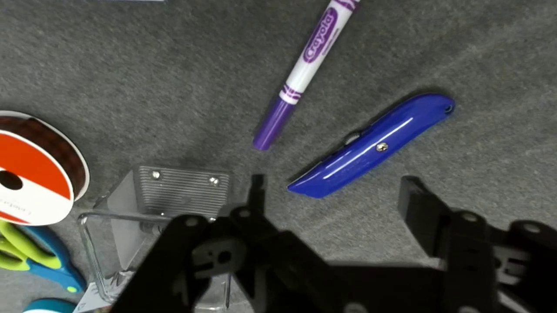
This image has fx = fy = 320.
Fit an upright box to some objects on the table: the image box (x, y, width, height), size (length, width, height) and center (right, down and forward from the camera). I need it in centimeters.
blue utility knife: [288, 93, 167, 105]; [13.7, 2.9, 1.6]; [6.9, -0.7, 25.6] cm

